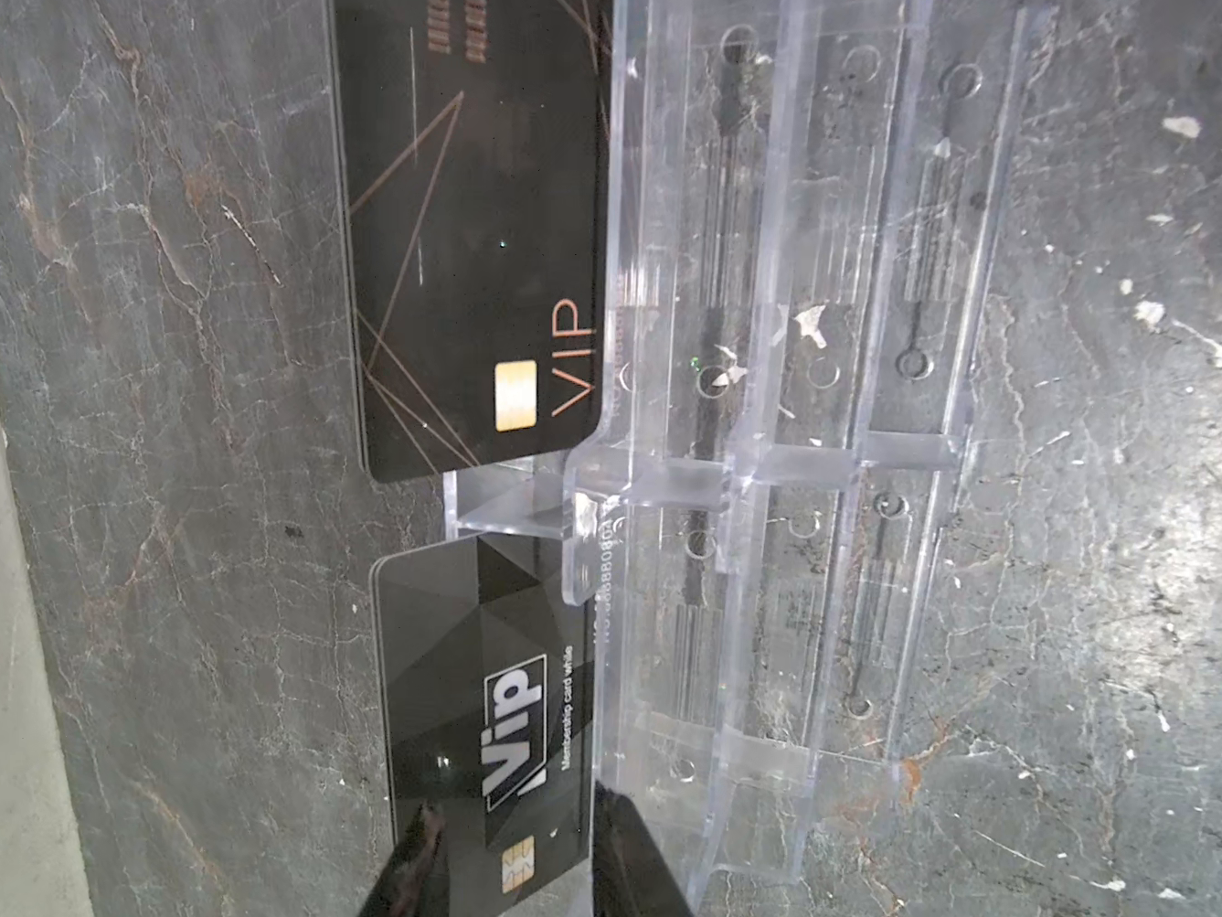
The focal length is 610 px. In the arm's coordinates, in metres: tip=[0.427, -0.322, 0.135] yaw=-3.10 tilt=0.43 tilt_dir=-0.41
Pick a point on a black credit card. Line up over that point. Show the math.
Black credit card: at (470, 51)
Spot straight below the gripper: (591, 681)
Offset right in the image ≈ -0.016 m
Offset up in the image ≈ 0.108 m
Image right, in the arm's axes = (cos(yaw), sin(yaw)) = (cos(-3.10), sin(-3.10)) = (-0.999, -0.042)
Image up, in the arm's axes = (-sin(yaw), cos(yaw)) = (0.042, -0.999)
Move = offset right × image right + offset up × image up = -0.016 × (-0.999, -0.042) + 0.108 × (0.042, -0.999) = (0.021, -0.107) m
Goal = tip + move = (0.427, -0.322) + (0.021, -0.107) = (0.448, -0.429) m
Length of the move = √(0.021² + (-0.107)²) = 0.109 m
Lined up before moving (within 0.02 m)? 0.109 ≥ 0.02, so no
